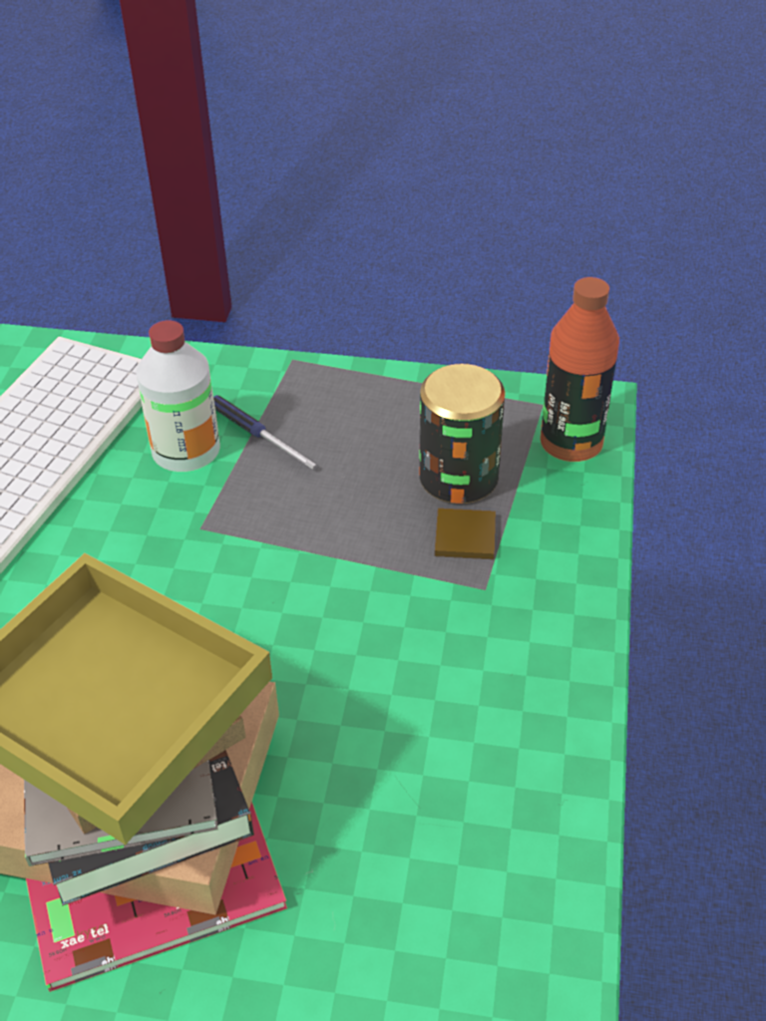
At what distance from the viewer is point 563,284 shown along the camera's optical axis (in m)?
2.768

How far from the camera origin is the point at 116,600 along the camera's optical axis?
0.903 metres

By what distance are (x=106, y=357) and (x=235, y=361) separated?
5.17 inches

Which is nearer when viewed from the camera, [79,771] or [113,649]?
[79,771]

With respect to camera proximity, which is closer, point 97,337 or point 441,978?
point 441,978

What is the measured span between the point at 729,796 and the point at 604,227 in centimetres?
152.1

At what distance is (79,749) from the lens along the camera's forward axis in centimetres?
81.5

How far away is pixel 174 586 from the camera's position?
1.075 metres

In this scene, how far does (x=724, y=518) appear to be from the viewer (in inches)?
89.02

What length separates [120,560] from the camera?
109.7cm

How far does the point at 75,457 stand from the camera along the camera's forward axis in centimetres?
116.6

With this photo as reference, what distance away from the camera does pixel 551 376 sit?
112.9 centimetres

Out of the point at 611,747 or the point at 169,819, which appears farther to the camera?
the point at 611,747

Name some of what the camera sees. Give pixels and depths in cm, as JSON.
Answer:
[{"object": "screwdriver", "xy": [254, 427], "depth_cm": 119.8}, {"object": "bottle", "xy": [579, 375], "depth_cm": 110.4}]

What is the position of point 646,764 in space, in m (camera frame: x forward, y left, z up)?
(1.902, -0.403, -0.387)

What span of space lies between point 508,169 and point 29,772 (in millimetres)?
2593

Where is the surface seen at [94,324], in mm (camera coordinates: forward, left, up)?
(2685, 622, 401)

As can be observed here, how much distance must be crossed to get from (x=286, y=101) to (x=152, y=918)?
9.422 ft
